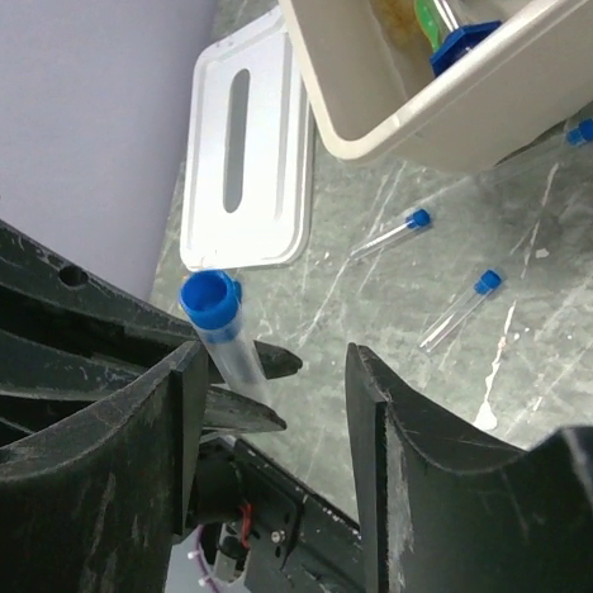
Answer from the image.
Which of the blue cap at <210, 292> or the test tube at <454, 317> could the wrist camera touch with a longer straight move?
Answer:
The test tube.
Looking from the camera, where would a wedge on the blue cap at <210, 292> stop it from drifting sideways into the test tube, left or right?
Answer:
Right.
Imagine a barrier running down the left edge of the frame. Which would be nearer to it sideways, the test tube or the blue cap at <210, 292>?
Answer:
The blue cap.
